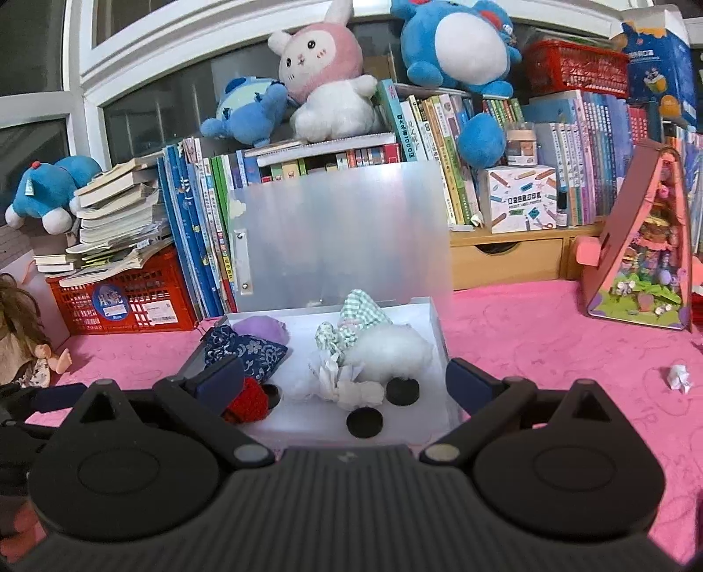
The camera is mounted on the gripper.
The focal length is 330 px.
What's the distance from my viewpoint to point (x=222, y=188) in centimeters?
approximately 46.8 centimetres
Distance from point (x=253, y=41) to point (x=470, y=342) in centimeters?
approximately 68.7 centimetres
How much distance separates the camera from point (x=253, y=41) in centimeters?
approximately 52.6 centimetres
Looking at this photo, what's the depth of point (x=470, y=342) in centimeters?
approximately 37.7 centimetres
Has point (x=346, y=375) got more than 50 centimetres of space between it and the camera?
no
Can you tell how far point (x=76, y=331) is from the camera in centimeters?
approximately 53.8 centimetres
